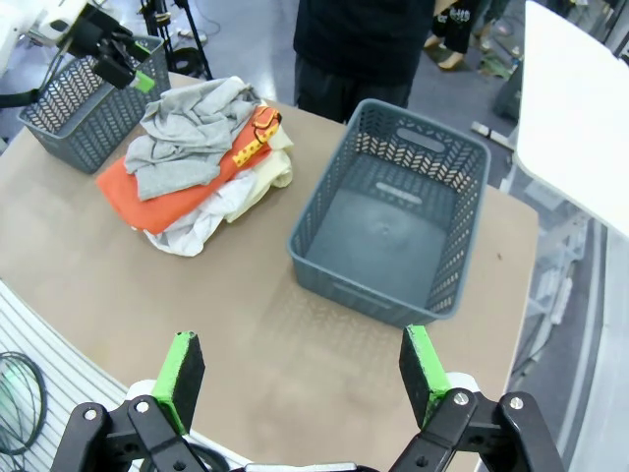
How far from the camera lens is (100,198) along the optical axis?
1.919 ft

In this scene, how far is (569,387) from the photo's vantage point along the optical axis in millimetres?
1279

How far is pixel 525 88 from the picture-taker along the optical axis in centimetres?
79.0

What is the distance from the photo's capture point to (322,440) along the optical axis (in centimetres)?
44.2

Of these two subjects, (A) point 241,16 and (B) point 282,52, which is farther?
(A) point 241,16

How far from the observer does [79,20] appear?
31.4cm

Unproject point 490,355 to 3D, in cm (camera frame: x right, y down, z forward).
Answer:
(27.7, 17.3, 49.7)

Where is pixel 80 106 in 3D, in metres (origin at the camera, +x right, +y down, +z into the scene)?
(-0.563, -0.332, 0.683)

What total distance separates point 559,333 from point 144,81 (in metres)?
1.83

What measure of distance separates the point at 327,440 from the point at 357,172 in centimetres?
43.9

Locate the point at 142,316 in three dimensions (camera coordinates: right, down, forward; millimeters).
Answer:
(-264, 110, 501)

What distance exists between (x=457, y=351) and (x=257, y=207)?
39.3cm

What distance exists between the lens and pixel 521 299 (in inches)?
21.14

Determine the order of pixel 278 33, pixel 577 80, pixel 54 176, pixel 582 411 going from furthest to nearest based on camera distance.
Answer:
pixel 278 33, pixel 582 411, pixel 577 80, pixel 54 176

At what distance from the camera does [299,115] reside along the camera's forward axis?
681 mm

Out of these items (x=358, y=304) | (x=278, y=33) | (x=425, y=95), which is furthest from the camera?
(x=278, y=33)

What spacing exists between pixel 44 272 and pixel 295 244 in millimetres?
473

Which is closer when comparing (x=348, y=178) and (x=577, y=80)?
(x=348, y=178)

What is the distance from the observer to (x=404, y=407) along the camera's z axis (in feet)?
1.52

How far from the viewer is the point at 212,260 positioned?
0.55 meters

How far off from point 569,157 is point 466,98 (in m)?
1.55

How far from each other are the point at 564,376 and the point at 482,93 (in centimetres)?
180.0

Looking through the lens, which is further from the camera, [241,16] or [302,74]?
[241,16]
